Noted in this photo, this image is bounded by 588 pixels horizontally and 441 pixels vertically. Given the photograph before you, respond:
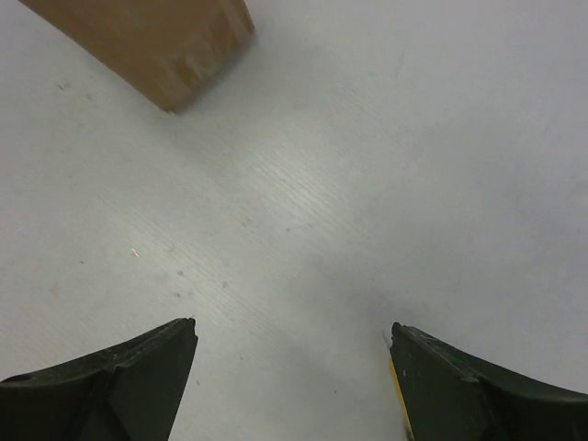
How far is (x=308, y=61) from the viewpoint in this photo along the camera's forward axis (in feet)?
0.935

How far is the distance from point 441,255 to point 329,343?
10.4 centimetres

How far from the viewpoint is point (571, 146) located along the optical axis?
0.259 metres

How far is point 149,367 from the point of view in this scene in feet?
0.319

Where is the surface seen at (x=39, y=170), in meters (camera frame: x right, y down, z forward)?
(-0.214, -0.041, 0.303)

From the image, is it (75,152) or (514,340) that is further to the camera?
(75,152)

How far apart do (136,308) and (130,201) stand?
3.36 inches

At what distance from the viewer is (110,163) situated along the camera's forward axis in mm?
296

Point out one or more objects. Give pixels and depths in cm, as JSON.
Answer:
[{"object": "box", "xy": [156, 41], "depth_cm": 22.5}]

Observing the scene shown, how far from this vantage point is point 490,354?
10.02 inches

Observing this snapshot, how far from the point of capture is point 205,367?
10.83 inches

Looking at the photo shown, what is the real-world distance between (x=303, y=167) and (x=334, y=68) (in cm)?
8.2

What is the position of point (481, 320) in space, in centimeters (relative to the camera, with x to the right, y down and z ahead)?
(13.6, 7.2, 25.7)

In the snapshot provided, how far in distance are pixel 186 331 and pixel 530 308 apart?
0.803ft

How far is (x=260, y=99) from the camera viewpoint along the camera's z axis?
0.287 m

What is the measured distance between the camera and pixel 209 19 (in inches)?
9.40
